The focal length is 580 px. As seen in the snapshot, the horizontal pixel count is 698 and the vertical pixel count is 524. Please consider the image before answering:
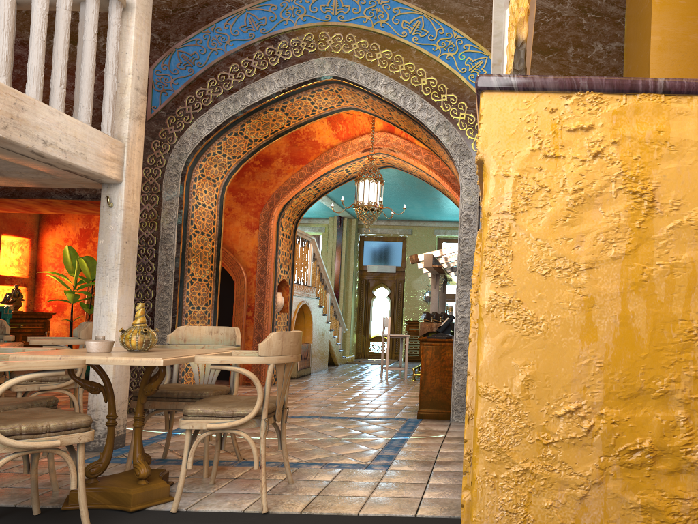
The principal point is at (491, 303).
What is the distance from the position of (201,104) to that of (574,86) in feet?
24.2

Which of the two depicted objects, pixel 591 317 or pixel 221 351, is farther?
pixel 221 351

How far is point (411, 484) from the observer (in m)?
4.48

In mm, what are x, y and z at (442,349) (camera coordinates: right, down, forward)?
(-598, 595, 7519)

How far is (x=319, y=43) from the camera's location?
7.56 m

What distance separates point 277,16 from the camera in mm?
7581

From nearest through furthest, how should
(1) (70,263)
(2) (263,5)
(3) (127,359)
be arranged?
(3) (127,359)
(2) (263,5)
(1) (70,263)

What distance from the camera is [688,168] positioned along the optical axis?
1.66 meters

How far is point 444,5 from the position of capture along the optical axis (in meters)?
7.58

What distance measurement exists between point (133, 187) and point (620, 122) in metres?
5.40

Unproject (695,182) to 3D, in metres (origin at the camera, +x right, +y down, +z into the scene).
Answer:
(0.59, -0.35, 1.66)

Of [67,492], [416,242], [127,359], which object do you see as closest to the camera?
[127,359]

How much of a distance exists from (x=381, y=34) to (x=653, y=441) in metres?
7.37

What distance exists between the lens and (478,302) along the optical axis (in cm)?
182

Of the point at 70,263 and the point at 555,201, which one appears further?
the point at 70,263

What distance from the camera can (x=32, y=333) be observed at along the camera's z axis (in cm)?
993

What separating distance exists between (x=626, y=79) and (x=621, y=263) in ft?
1.72

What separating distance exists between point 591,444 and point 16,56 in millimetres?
9541

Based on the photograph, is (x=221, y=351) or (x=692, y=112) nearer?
(x=692, y=112)

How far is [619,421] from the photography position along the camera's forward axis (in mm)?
1632

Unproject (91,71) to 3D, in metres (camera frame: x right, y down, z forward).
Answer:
(-3.42, -1.97, 4.95)

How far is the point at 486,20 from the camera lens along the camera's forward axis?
24.8 ft

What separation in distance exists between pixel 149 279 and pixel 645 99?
7.54 metres
